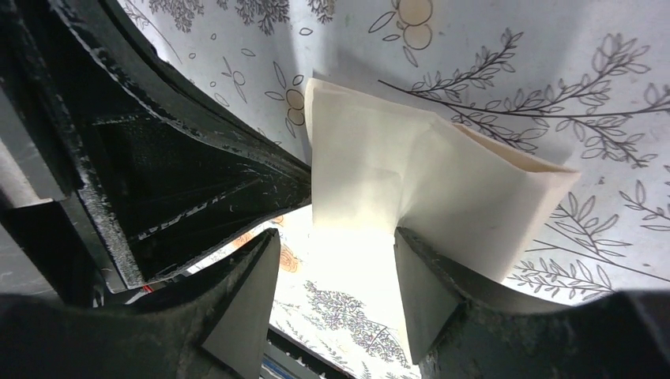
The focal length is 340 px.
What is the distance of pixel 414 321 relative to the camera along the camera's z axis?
11.0cm

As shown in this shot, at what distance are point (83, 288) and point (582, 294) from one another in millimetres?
162

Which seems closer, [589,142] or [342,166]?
[589,142]

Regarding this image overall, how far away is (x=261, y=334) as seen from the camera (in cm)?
11.6

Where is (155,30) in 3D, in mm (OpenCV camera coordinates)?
(-89, -79, 165)

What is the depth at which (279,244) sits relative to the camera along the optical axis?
0.15 m

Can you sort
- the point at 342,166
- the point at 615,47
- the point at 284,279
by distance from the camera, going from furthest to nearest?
the point at 284,279
the point at 342,166
the point at 615,47

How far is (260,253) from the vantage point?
112 mm

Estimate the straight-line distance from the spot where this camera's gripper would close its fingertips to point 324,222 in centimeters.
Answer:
1.4

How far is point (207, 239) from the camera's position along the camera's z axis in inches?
5.24

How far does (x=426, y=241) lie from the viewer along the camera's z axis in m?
0.13

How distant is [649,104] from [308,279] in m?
0.19

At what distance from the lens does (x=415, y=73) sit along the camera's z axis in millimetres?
107

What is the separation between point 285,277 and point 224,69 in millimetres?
146

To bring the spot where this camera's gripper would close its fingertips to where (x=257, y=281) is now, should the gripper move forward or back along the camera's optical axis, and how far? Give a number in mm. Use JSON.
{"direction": "back", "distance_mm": 40}

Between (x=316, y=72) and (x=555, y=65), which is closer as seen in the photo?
(x=555, y=65)

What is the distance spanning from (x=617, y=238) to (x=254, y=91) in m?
0.14

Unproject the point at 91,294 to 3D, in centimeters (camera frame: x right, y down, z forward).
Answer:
(-7.2, 3.0, 9.9)

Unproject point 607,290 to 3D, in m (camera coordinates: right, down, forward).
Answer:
(0.091, 0.033, 0.113)

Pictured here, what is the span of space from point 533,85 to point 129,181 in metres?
0.12

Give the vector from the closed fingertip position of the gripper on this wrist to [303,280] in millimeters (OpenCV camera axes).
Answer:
(-22, 40, 79)

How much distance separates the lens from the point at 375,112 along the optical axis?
0.12m

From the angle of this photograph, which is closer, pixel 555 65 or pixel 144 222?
pixel 555 65

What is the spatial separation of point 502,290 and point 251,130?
3.97 inches

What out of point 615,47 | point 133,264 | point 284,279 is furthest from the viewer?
point 284,279

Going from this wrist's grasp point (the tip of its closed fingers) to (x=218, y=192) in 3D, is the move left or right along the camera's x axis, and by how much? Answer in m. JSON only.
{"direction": "left", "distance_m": 0.043}

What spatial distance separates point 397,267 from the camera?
0.469 ft
